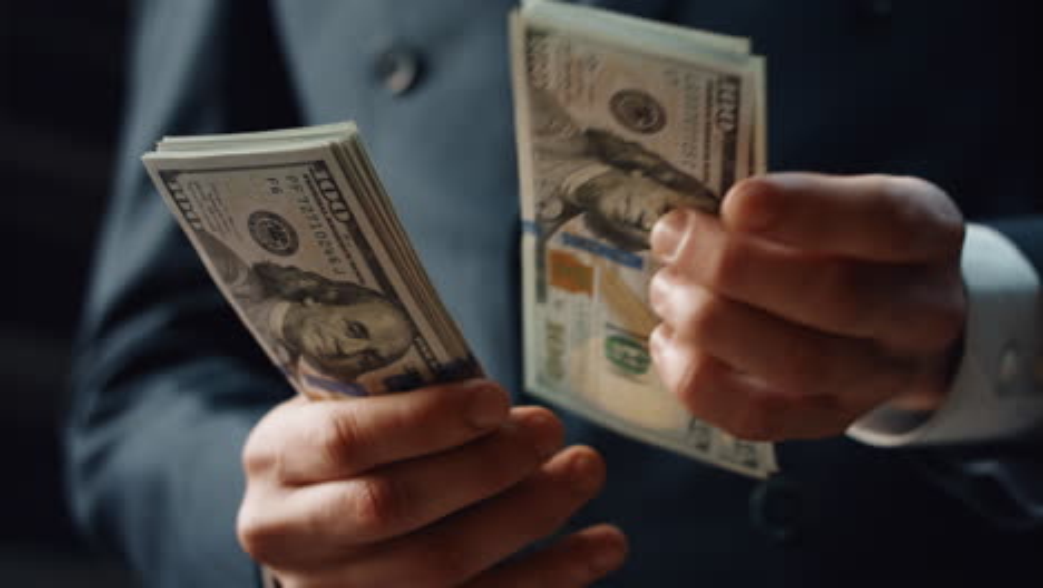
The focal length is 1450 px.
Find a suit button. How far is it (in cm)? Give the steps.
Location: (776, 508)
Opposite edges: (772, 479), (783, 542)
Size in pixels = √((783 - 772)² + (542 - 479)²) = 64 px
True size ≈ 2.3 cm
Distance from the camera = focal length × true size / size in pixels = 1450 × 2.3 / 64 = 52.1 cm
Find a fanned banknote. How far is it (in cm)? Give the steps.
Location: (313, 257)
Opposite edges: (197, 136), (433, 381)
Size in pixels = √((433 - 197)² + (381 - 136)²) = 340 px
True size ≈ 10.1 cm
Distance from the camera = focal length × true size / size in pixels = 1450 × 10.1 / 340 = 43.1 cm
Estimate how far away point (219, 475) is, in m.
0.551
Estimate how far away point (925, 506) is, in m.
0.532
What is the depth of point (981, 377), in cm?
45.8
